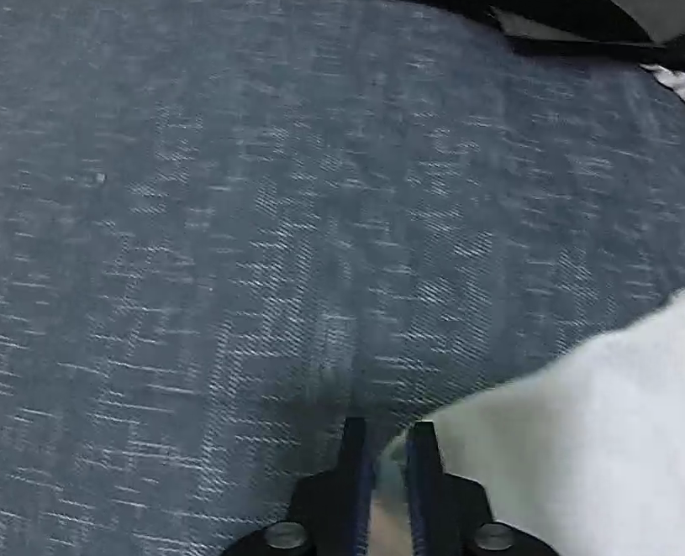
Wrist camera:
does the surface at (481,234) exceed 9 centimeters in distance from the camera -> yes
The surface at (171,160) is less than 44 centimeters from camera, true? -> yes
How far is it from the surface at (540,352) over to the surface at (171,160) in cm? Just the number. -> 15.1
The surface at (313,248) is how far from the surface at (481,234) in cm? Just the number. -> 5.9
Quick one: depth of the surface at (313,248) in cm? Just the number. -> 17.1
For this image, is the camera closer to the surface at (540,352) or not, when compared with the surface at (64,103)? -> yes
